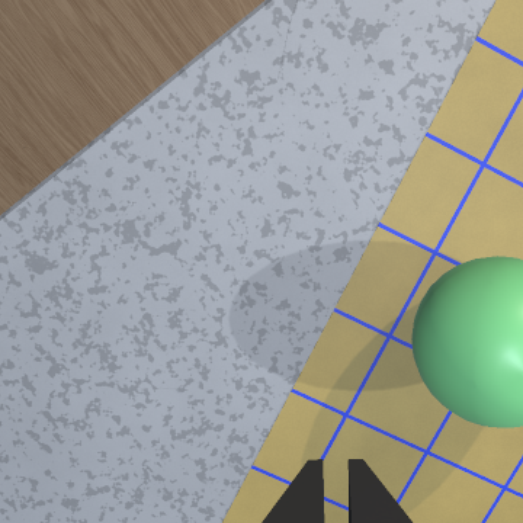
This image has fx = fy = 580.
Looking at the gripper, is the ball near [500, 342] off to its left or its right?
Right

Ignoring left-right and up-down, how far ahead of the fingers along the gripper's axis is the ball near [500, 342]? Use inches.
2.9 inches

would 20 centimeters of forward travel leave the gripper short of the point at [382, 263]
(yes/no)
No

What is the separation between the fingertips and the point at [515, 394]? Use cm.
9.3 centimeters

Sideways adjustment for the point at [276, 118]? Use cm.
2.3 centimeters left

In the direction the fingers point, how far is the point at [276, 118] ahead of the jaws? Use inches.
5.3 inches

